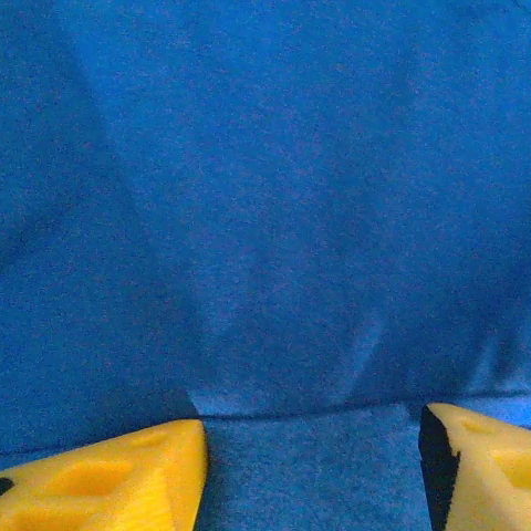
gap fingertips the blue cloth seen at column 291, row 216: 4.6 cm
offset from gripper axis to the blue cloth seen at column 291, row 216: 0.4 cm to the left, 4.0 cm up
